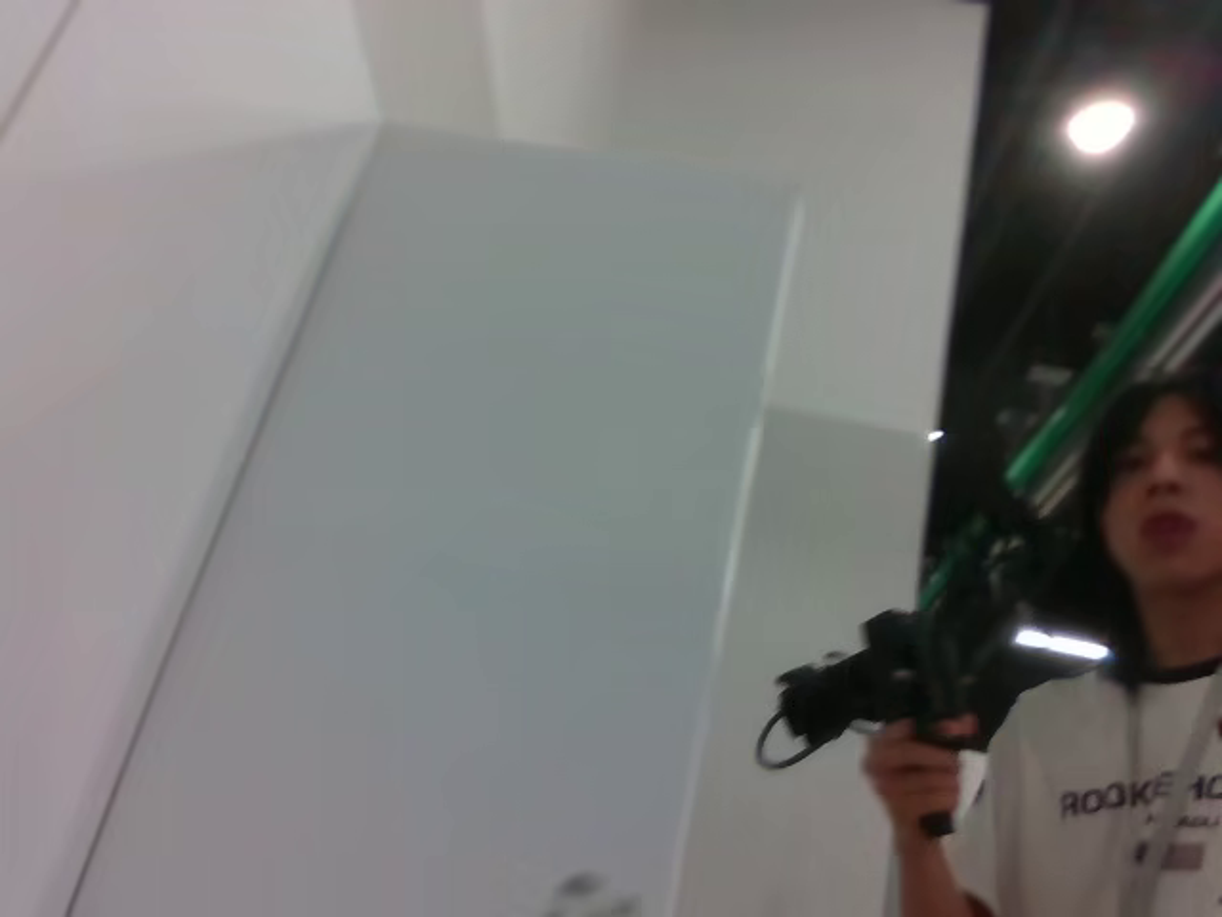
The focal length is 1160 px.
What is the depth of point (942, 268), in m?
2.196
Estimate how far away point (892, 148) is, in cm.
230.9
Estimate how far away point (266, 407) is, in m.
0.952
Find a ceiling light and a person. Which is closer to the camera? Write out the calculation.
Ceiling light: at (1098, 125), depth ≈ 336.2 cm
Person: at (1127, 633), depth ≈ 117.3 cm
Compare the depths: 117.3 < 336.2
Closer to the camera: person
